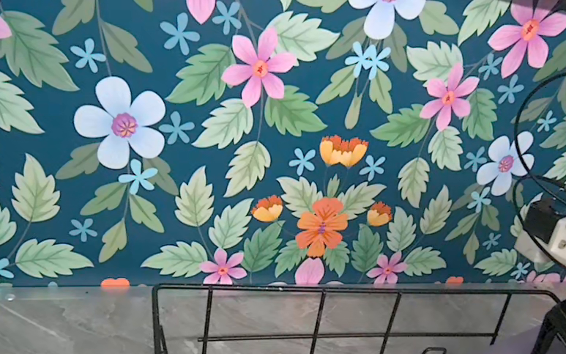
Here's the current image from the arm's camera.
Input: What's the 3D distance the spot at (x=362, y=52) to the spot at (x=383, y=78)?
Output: In the real scene, the spot at (x=362, y=52) and the spot at (x=383, y=78) are separated by 4.0 cm, point to point.
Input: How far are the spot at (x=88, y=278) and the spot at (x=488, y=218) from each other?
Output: As the crow flies, the spot at (x=88, y=278) to the spot at (x=488, y=218) is 55.6 cm.
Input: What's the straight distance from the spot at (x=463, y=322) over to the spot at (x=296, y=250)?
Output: The spot at (x=463, y=322) and the spot at (x=296, y=250) sit about 25.0 cm from each other.
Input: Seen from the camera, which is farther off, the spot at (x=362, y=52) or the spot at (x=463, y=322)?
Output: Seen from the camera, of the spot at (x=362, y=52) and the spot at (x=463, y=322) the further one is the spot at (x=463, y=322).
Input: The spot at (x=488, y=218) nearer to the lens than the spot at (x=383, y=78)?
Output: no
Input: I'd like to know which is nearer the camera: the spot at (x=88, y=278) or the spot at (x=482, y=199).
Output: Of the spot at (x=88, y=278) and the spot at (x=482, y=199), the camera is closer to the spot at (x=88, y=278).
